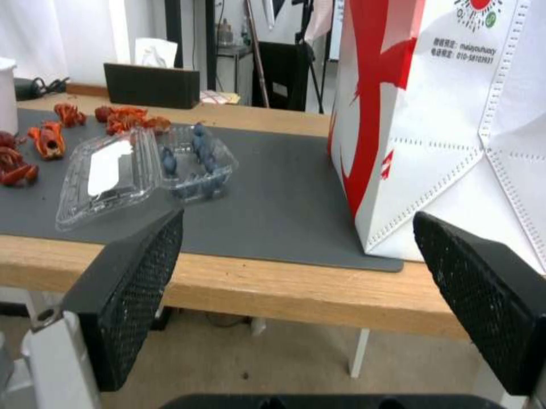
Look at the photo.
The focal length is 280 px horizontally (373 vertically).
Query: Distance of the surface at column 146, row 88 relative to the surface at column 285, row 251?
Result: 636 millimetres
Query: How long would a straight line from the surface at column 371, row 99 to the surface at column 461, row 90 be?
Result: 76 millimetres
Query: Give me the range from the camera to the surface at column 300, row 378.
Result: 1085 millimetres
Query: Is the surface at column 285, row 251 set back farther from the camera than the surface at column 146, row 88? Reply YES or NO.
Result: NO
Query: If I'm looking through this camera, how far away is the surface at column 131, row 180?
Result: 332 millimetres
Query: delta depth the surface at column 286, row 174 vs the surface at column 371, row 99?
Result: 168 millimetres
